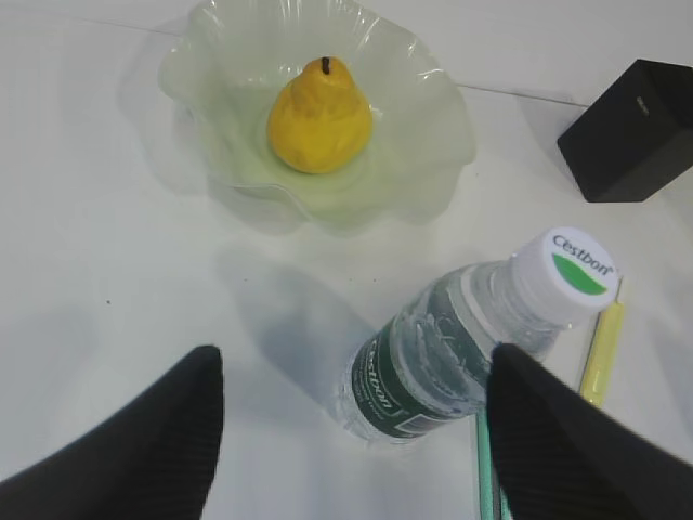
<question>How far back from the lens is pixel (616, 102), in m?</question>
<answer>0.46 m.</answer>
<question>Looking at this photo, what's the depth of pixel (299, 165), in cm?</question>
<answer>37 cm.</answer>
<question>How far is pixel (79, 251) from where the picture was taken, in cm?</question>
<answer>31 cm.</answer>
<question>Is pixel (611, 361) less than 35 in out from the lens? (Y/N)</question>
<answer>Y.</answer>
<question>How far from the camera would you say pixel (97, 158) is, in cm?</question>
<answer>35 cm.</answer>
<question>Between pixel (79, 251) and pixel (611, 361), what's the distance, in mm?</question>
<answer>368 mm.</answer>
